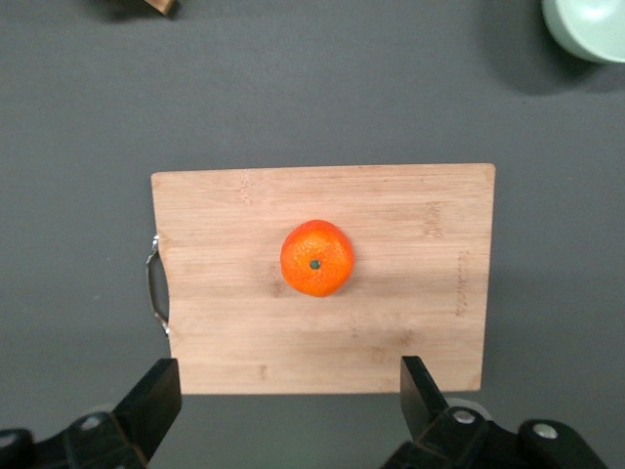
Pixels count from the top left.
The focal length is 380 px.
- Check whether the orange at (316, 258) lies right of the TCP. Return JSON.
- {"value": true}
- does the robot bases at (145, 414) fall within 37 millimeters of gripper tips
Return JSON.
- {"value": false}
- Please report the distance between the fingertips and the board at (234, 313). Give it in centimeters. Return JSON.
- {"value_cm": 23.9}
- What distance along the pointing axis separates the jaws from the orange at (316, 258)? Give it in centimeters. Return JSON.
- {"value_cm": 16.3}
